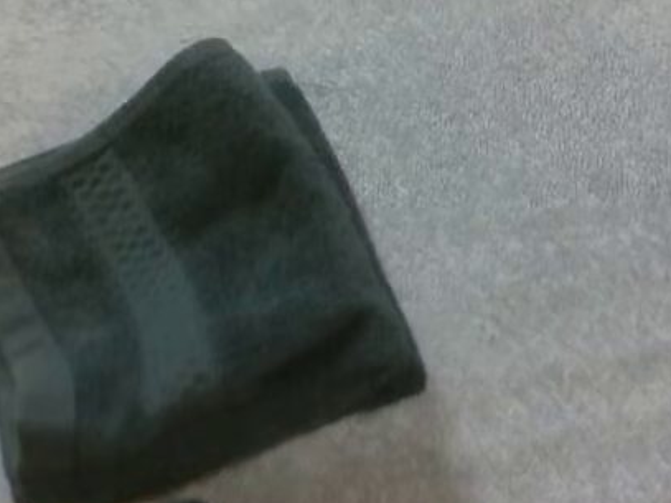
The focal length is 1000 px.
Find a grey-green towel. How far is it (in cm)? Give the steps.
Pixel: (180, 299)
Edges: (100, 125), (230, 460)
Apparent span = sqrt((230 - 100)^2 + (460 - 125)^2) = 359 px
True span ≈ 13.7 cm
Depth = focal length * true span / apparent span = 1000 * 13.7 / 359 = 38.2 cm
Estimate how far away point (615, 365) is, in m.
0.383
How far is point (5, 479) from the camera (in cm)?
38.5
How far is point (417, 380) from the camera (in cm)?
37.4
